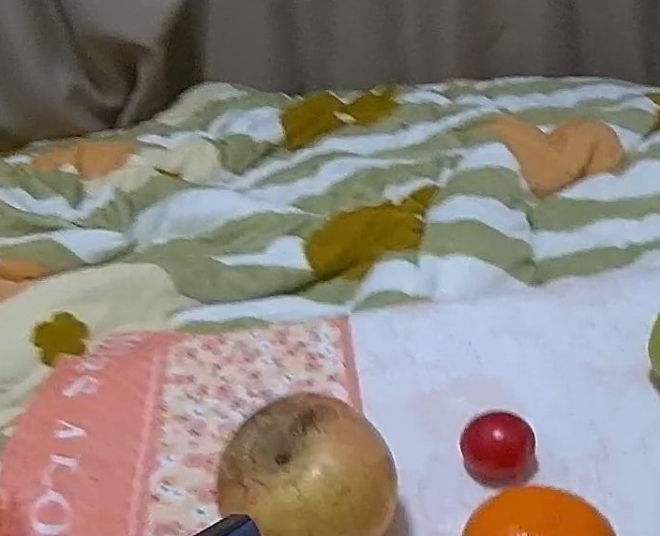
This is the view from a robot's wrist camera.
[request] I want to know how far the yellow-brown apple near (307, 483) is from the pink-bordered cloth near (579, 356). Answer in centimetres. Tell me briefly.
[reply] Roughly 19.0 centimetres in a straight line.
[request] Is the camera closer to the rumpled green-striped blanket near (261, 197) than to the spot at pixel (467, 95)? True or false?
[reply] true
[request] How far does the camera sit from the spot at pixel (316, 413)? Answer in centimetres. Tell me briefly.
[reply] Looks like 26.4 centimetres.
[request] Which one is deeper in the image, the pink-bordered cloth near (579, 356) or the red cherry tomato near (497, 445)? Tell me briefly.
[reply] I think the pink-bordered cloth.
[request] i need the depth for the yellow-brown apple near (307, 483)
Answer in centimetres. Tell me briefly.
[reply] Estimated at 24.0 centimetres.
